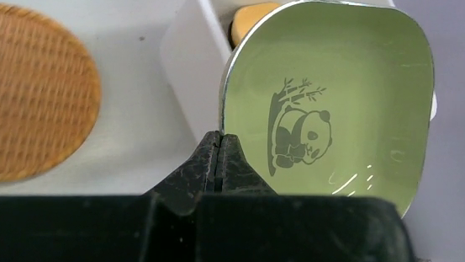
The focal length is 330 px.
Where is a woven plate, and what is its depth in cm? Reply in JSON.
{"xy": [36, 90], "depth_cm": 33.8}
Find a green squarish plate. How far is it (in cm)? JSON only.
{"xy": [328, 84], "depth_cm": 20.7}
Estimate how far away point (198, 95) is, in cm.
36.3
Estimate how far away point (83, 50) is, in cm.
36.4
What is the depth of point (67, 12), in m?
0.39
